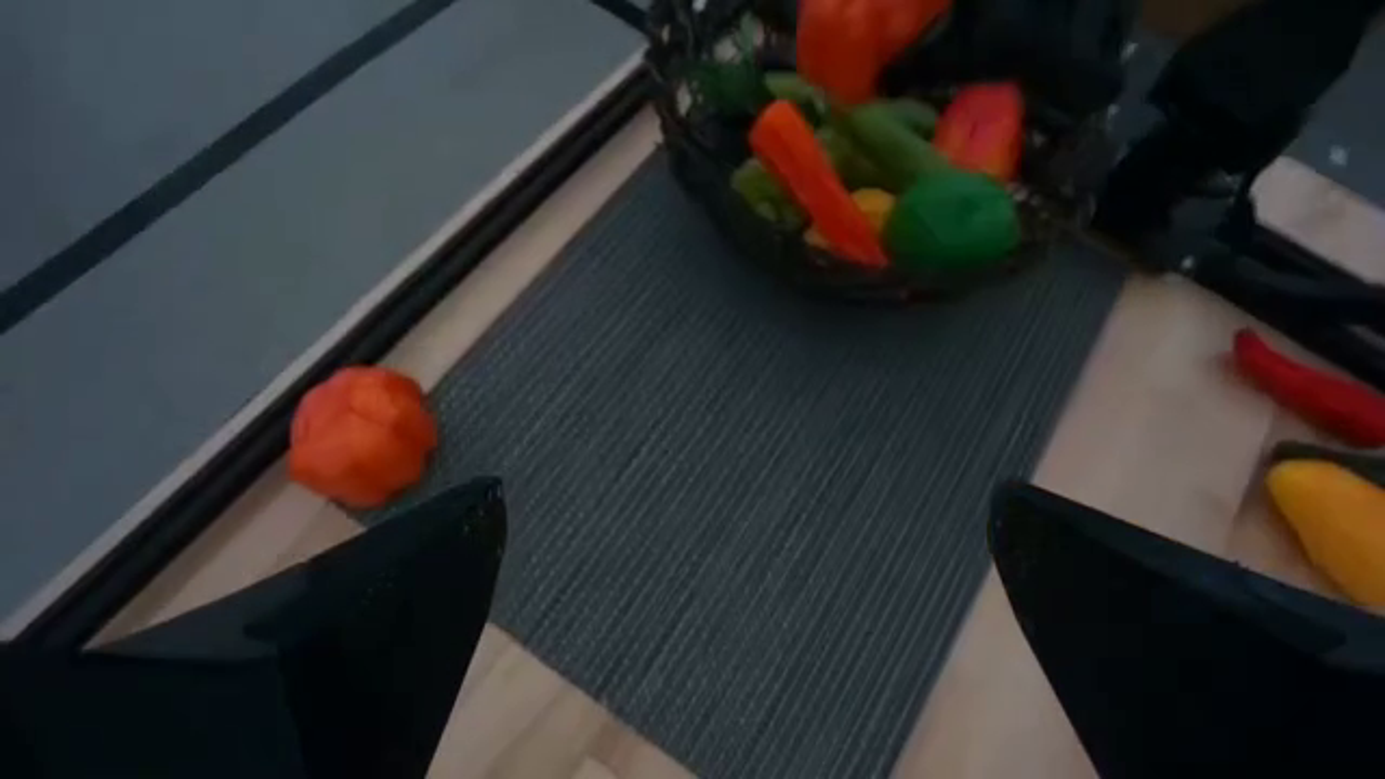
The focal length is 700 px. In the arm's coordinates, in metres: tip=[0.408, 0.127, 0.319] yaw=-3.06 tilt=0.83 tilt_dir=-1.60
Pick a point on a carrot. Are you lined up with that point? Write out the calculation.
Carrot: pixel (786, 148)
Where the gripper would land if it went straight down: (649, 690)
Offset right in the picture ~ 0.068 m
Offset up in the picture ~ 0.298 m
Picture right, in the arm's axes = (cos(yaw), sin(yaw)) = (cos(-3.06), sin(-3.06)) = (-0.997, -0.082)
Picture up, in the arm's axes = (-sin(yaw), cos(yaw)) = (0.082, -0.997)
Move = offset right * picture right + offset up * picture up = 0.068 * (-0.997, -0.082) + 0.298 * (0.082, -0.997) = (-0.043, -0.303) m
New position = tip + move = (0.408, 0.127) + (-0.043, -0.303) = (0.365, -0.176) m
Distance to move = sqrt((-0.043)**2 + (-0.303)**2) = 0.306 m
Lined up (within 0.02 m)? 0.306 >= 0.02, so no
